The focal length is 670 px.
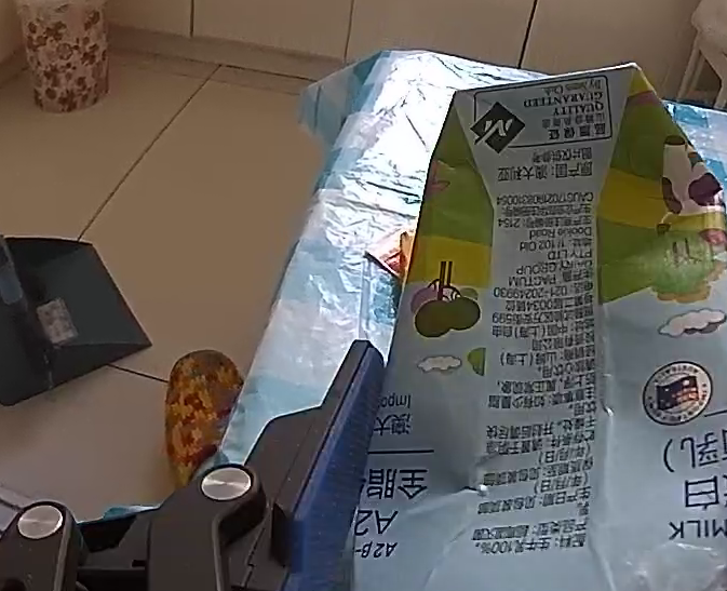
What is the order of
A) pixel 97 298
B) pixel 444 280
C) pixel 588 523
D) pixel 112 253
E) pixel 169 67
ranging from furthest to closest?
pixel 169 67 > pixel 112 253 > pixel 97 298 > pixel 444 280 > pixel 588 523

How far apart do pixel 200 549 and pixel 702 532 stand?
6.5 centimetres

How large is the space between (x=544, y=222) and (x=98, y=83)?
4.537ft

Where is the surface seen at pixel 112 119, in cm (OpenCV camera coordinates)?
(-52.5, -32.9, 125.8)

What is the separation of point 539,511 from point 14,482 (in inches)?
31.15

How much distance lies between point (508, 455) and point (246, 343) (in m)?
0.838

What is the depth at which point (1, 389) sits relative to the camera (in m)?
0.767

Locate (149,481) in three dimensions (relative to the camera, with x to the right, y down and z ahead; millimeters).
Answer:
(-259, 221, 738)

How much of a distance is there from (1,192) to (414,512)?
1204 millimetres

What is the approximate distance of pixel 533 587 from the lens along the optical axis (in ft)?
0.272

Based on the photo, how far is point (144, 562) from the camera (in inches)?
3.12

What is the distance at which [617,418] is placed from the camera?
0.091 metres

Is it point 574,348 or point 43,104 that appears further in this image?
point 43,104

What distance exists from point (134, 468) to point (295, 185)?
0.600m

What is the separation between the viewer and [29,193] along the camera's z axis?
42.50 inches

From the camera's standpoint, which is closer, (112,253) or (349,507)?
(349,507)

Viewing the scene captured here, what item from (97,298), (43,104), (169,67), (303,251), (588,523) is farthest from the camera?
(169,67)

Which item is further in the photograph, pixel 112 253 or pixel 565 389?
pixel 112 253

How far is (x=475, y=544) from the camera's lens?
90 millimetres

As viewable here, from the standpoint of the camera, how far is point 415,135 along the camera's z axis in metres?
0.513

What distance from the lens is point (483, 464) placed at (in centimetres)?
9.7

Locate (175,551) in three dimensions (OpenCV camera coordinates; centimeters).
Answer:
(-2.4, 3.1, 7.4)

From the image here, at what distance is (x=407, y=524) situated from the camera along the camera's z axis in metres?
0.097
